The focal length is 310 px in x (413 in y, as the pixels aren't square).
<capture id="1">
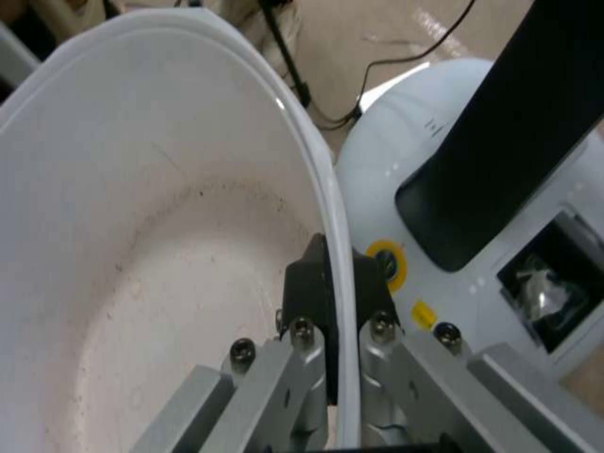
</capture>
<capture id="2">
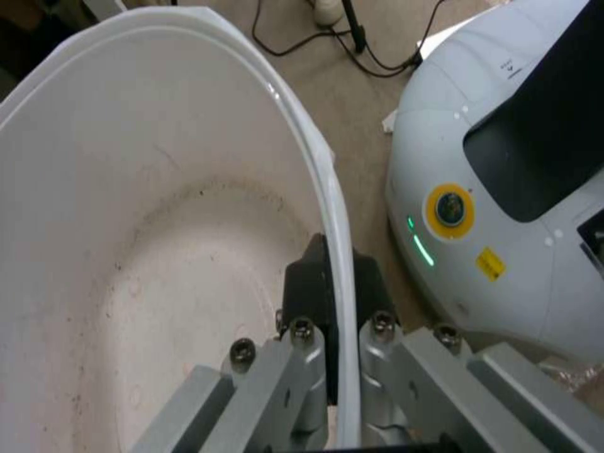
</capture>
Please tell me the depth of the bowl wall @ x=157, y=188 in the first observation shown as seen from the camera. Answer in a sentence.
It's about 217 millimeters away.
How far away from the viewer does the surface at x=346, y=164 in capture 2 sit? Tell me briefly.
934 millimeters.
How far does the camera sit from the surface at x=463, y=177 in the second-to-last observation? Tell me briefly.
573 millimeters, roughly.
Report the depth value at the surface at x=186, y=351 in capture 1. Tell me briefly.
203 millimeters.
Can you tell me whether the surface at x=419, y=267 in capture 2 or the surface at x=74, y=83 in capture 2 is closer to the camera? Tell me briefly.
The surface at x=74, y=83 in capture 2, it seems.
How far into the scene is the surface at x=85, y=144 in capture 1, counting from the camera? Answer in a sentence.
I'd estimate 195 millimeters.
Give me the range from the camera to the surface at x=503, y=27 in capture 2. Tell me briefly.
Somewhere near 642 millimeters.
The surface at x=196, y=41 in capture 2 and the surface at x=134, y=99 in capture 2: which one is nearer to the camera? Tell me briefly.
the surface at x=196, y=41 in capture 2
